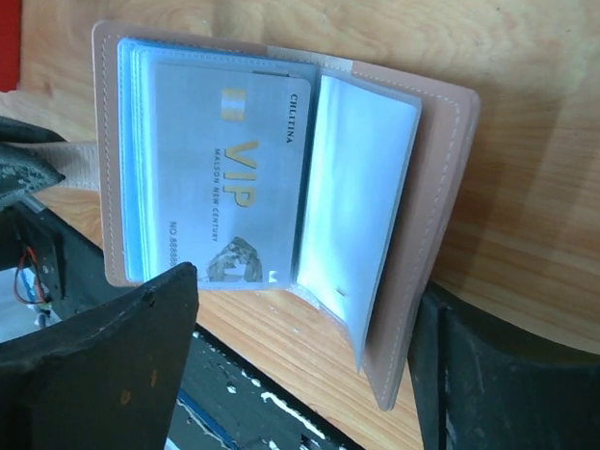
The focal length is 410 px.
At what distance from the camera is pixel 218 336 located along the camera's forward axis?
251mm

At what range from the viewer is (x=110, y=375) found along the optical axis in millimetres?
88

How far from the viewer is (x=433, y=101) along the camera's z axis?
0.104 metres

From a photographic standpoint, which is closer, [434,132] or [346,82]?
[434,132]

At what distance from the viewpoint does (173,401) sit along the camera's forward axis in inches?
4.98

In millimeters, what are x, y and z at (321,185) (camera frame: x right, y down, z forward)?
(8, -14, 146)

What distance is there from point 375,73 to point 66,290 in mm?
398

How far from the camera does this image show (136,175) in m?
0.148

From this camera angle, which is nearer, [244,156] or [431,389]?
[431,389]

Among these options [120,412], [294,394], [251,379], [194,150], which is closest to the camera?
[120,412]

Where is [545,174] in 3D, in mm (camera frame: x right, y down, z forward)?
(69, -14, 113)

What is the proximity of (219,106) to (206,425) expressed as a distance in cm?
23.1

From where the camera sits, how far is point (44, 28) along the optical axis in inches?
12.35

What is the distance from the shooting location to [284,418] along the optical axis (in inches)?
8.88

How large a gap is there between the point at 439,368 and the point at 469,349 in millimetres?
22

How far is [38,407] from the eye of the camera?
0.215 feet

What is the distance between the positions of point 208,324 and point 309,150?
149 mm

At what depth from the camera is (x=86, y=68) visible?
28.3cm

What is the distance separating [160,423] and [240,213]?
0.072 meters

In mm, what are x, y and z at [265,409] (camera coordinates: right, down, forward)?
(-20, 105, 236)

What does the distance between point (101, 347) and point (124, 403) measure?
0.018 meters

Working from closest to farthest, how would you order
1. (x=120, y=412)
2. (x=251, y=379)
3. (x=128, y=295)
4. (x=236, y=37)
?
(x=120, y=412) → (x=128, y=295) → (x=236, y=37) → (x=251, y=379)
